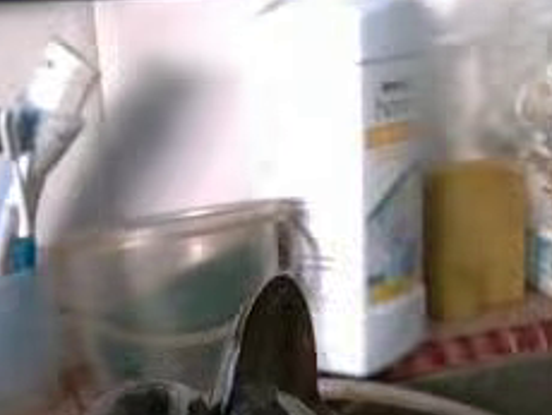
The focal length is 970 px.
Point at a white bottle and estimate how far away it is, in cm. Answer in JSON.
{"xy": [346, 41], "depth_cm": 45.9}
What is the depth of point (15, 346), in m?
0.488
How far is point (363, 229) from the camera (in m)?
0.485
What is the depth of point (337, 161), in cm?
47.9
